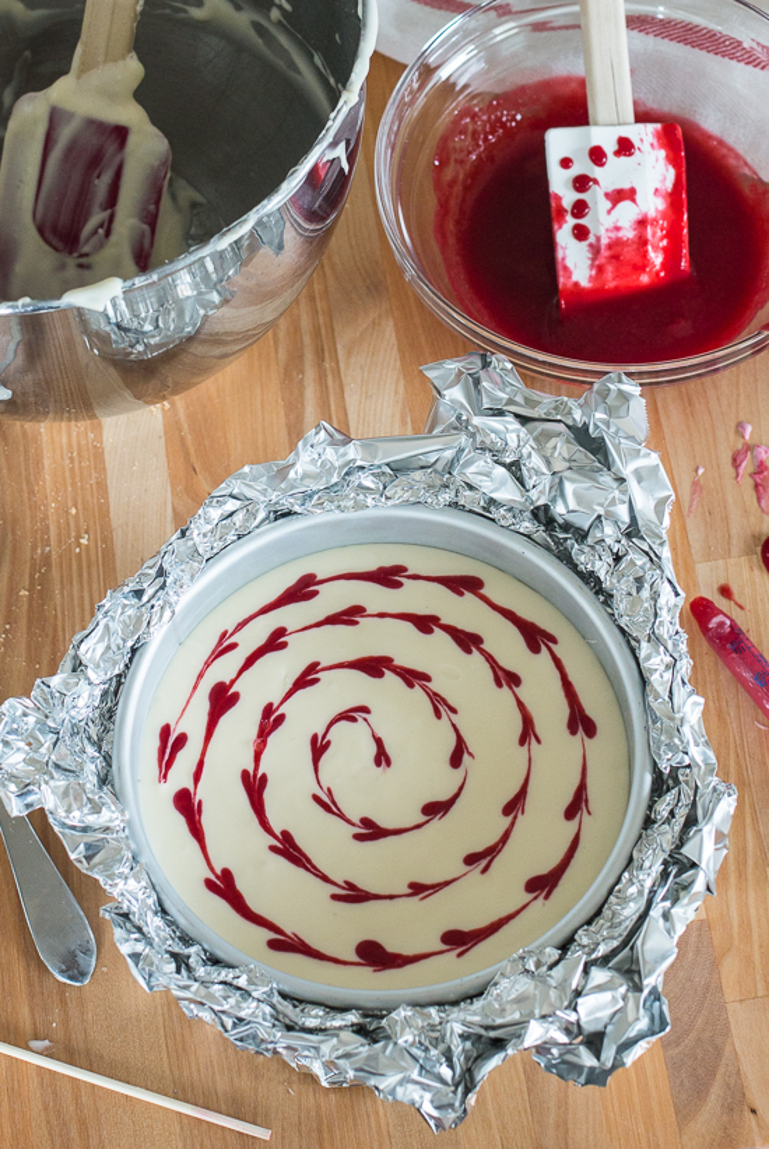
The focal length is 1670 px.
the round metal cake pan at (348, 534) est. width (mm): 233
